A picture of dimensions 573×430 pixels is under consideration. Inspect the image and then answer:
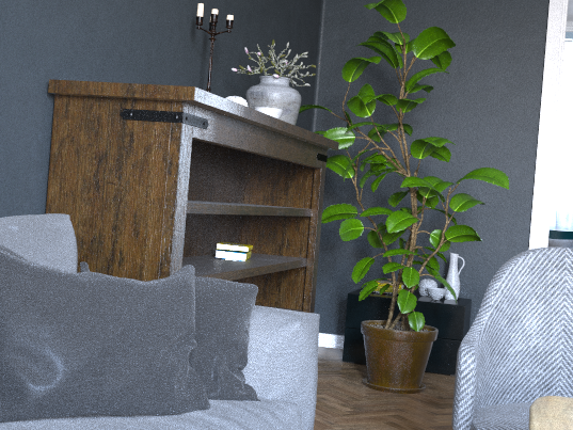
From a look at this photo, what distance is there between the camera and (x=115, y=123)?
107 inches

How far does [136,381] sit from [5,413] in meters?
0.25

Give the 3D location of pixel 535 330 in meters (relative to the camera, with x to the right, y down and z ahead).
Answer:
(0.65, 0.30, 2.47)

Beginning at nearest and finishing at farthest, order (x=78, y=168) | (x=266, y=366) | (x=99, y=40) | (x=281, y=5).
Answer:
1. (x=266, y=366)
2. (x=78, y=168)
3. (x=99, y=40)
4. (x=281, y=5)

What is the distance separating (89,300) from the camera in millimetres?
1871

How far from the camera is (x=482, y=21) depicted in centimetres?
560

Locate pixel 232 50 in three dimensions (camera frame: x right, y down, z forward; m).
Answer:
(-0.25, -0.75, 4.31)

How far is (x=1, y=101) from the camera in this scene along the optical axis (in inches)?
100

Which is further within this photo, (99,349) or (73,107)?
(73,107)

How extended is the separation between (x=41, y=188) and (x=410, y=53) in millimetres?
3401

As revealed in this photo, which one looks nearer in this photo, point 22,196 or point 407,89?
point 22,196

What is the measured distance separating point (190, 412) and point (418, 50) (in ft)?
9.72

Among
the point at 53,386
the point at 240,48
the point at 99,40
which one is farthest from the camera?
the point at 240,48

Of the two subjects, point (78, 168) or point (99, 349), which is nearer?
point (99, 349)

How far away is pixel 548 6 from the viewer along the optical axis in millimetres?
5503

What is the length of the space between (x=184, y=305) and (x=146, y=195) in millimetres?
747

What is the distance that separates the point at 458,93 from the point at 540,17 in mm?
640

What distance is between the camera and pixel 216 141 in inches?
116

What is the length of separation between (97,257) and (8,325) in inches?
37.7

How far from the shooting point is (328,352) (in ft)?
18.3

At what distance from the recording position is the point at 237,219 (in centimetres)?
444

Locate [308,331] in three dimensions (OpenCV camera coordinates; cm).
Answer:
(6, 29, 235)

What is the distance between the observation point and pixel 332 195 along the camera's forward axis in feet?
19.1
